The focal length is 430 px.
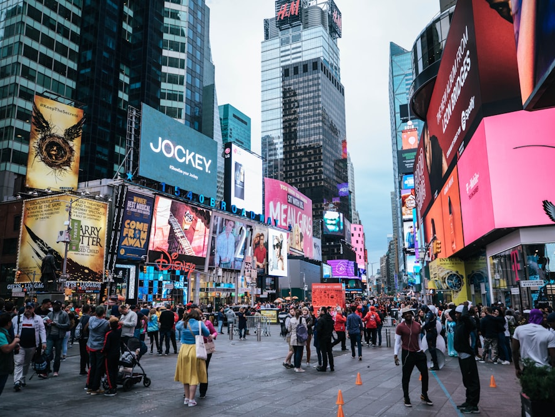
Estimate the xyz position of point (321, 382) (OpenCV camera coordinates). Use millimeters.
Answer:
(1183, 4629, 11489)

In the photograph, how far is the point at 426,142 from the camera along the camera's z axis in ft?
146

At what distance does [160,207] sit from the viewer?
4738 centimetres

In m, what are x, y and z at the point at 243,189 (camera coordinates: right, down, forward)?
(-5.32, -2.90, 66.97)

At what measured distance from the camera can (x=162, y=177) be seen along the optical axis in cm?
4885

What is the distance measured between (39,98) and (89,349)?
3177 cm

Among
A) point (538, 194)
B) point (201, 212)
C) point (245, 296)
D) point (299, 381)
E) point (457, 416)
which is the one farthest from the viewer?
point (245, 296)

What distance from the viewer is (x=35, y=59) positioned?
62086 mm

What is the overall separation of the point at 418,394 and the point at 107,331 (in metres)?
7.49

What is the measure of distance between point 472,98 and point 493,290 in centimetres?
1138

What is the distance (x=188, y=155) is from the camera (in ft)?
176

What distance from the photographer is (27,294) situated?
42033 mm

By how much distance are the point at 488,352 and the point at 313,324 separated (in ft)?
22.3

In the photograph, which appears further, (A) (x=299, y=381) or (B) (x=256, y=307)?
(B) (x=256, y=307)

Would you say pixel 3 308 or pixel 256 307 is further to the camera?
pixel 256 307

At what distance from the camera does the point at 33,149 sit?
36.3 m

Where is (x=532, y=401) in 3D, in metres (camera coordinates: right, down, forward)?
(2.90, 2.20, 4.87)

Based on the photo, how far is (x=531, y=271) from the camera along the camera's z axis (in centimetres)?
2042

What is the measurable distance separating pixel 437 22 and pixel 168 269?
3826 centimetres

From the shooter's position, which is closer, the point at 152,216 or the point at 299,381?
the point at 299,381

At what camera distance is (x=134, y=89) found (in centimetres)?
8008

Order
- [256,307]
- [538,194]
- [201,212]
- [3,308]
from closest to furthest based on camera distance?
[3,308] → [538,194] → [256,307] → [201,212]

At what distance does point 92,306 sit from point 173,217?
120ft
